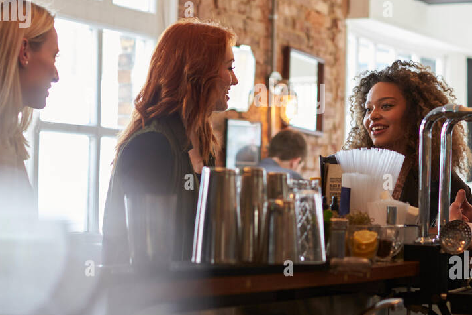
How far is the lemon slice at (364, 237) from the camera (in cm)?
222.7
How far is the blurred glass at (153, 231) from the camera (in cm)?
171.0
